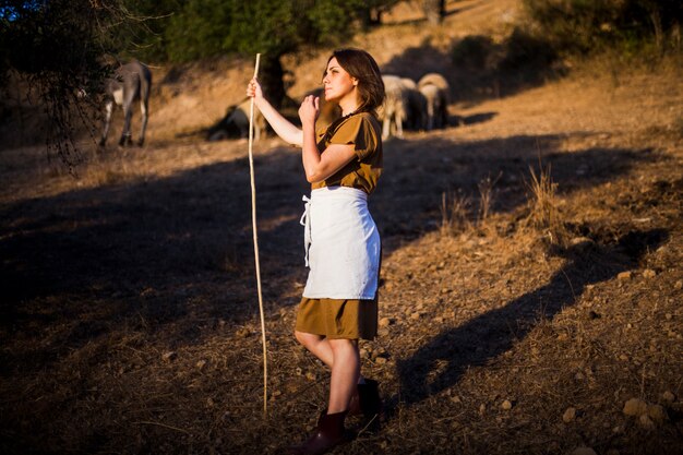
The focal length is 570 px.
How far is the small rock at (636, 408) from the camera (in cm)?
249.2
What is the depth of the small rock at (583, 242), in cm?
460.2
